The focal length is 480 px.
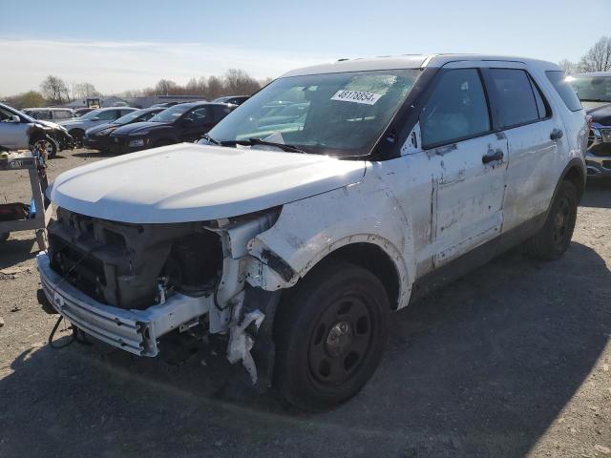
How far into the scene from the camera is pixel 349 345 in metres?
2.68

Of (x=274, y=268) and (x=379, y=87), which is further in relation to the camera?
(x=379, y=87)

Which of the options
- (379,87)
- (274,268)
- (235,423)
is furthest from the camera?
(379,87)

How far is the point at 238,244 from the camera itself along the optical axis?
2.19 m

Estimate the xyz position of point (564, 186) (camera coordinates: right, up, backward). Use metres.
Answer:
(2.48, 0.41, -4.62)

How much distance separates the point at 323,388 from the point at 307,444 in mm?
284

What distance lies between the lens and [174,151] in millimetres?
3311

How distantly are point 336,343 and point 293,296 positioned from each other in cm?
41

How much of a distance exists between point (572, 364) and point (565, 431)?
0.72 m

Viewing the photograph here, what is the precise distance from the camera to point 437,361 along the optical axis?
125 inches

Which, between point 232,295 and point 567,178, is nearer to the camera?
point 232,295

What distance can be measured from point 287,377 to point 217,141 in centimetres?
187

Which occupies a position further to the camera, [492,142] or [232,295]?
[492,142]

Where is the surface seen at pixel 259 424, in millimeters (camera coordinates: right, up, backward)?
(-249, -1049, -2594)

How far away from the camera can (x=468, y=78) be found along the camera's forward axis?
11.3 feet

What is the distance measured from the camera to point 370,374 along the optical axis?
9.30ft

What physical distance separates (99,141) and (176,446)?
1519cm

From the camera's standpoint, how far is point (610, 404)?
2725mm

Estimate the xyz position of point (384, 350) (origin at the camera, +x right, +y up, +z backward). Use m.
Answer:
(0.47, -0.73, -2.88)

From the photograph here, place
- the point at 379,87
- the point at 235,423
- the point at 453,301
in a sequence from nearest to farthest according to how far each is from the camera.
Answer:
the point at 235,423 → the point at 379,87 → the point at 453,301

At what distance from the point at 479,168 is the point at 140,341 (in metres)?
2.37

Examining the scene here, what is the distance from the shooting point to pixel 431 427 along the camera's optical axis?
2547 mm

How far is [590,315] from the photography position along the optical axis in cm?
375
